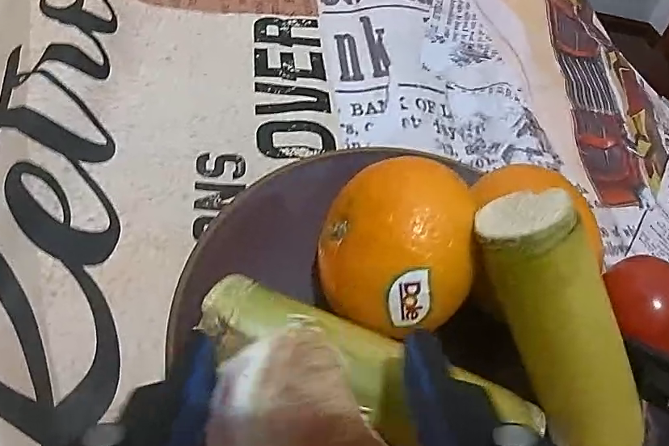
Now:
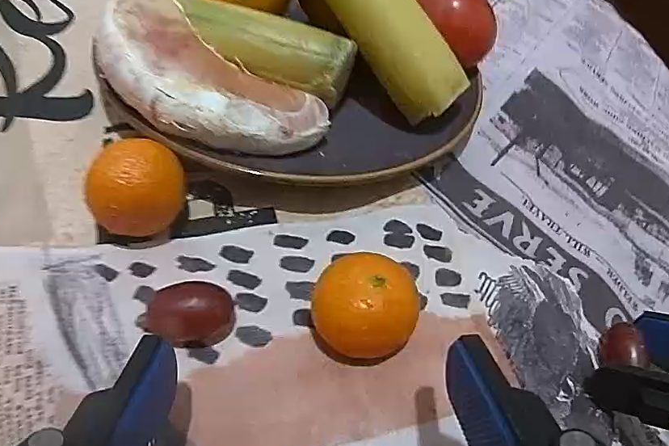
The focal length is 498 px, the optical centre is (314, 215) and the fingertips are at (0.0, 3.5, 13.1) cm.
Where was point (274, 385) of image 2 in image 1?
out of view
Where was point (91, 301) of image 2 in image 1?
out of view
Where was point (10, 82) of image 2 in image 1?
[38, 373]
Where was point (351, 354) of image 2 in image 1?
out of view
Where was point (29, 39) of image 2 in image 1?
[57, 267]
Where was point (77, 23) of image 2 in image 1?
[126, 244]
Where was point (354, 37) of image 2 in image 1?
[544, 404]
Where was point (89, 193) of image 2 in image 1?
out of view
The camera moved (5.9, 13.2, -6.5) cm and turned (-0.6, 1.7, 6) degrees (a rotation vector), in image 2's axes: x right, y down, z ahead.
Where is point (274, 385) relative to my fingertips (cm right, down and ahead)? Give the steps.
Match in image 1: out of view, so can't triangulate
Depth ≈ 14.8 cm
Right of the camera ≈ -1.2 cm
Down from the camera ≈ 5.3 cm
Offset = (right, down, depth) − fingertips = (-1.2, 5.3, 14.8) − (0.0, 3.5, 13.1) = (-1.2, 1.8, 1.7) cm
Between the fingers? no
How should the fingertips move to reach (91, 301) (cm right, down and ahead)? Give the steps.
Match in image 1: out of view, so can't triangulate
Depth ≈ 15.8 cm
Right of the camera ≈ -7.7 cm
Down from the camera ≈ 3.0 cm
Offset = (right, down, depth) − fingertips = (-7.7, 3.0, 15.8) − (0.0, 3.5, 13.1) = (-7.7, -0.5, 2.7) cm
Between the fingers? no
